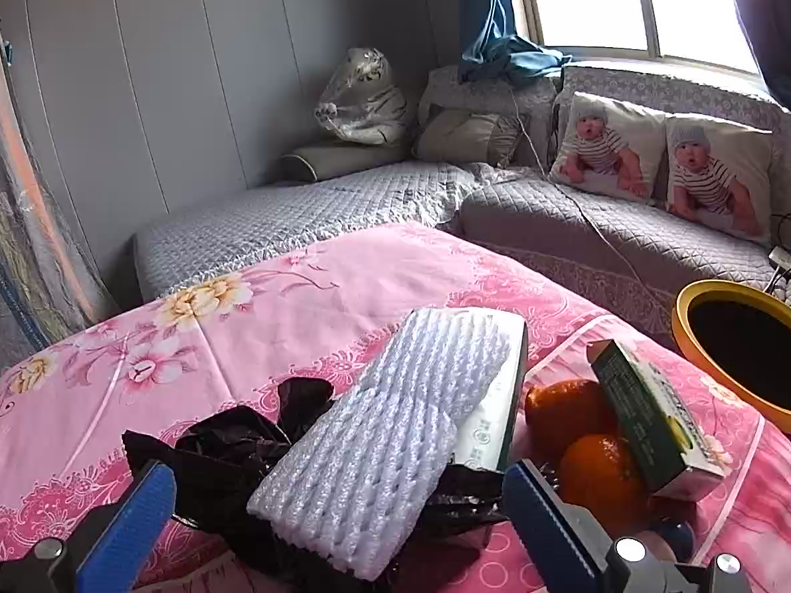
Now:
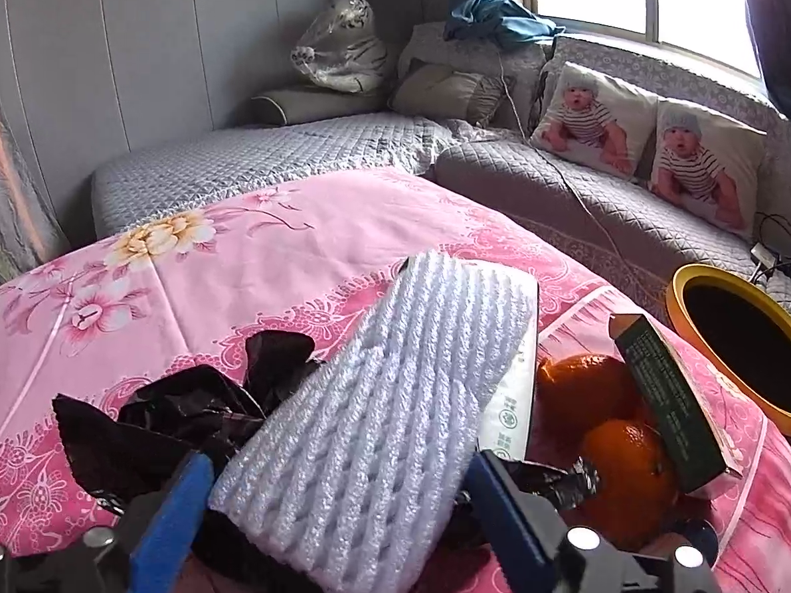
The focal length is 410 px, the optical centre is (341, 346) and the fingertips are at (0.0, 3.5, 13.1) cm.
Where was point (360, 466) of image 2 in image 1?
[349, 467]
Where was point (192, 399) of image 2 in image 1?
[233, 432]
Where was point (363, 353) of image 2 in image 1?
[360, 394]
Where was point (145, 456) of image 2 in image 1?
[200, 477]
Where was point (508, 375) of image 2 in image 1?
[484, 401]
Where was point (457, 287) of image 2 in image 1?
[438, 334]
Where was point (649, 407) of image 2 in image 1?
[620, 421]
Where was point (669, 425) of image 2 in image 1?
[636, 434]
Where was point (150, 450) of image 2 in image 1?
[204, 471]
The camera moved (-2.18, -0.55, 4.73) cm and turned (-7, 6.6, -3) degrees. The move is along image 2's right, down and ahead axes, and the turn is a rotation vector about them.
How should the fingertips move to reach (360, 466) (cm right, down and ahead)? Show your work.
Same point in image 1: (349, 467)
Lens distortion: small
Without the rotation = (349, 467) rotated by (7, -6.6, 3) degrees = (297, 414)
Shift in x = 297 - 360 = -63 px
Pixels from centre = 297 - 341 = -44 px
Depth = (focal length * move right - pixels from centre * move ahead) / shift = (410 * (-2.18) - (-44) * 4.73) / (-63) = (-893.8 - (-208.12)) / (-63) = -685.68 / (-63) = 10.9 cm
Right of the camera = (x - centre x) * depth / focal length = (360 - 341) * 10.9 / 410 = 0.5 cm
Down from the camera = (y - centre y) * depth / focal length = (466 - 346) * 10.9 / 410 = 3.2 cm
From the fingertips = (right, down, depth) - fingertips = (0.5, 3.2, 10.9) - (0.0, 3.5, 13.1) = (0.5, -0.3, -2.2) cm
Is that point where the fingertips would close? yes
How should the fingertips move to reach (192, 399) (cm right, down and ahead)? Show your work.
Same point in image 1: (233, 432)
Lens distortion: too large to triangulate
Estimated depth ~ 15.7 cm
Right of the camera ~ -6.0 cm
Down from the camera ~ 2.1 cm
From the fingertips = (right, down, depth) - fingertips = (-6.0, 2.1, 15.7) - (0.0, 3.5, 13.1) = (-6.0, -1.4, 2.6) cm
Is that point where the fingertips would close? no
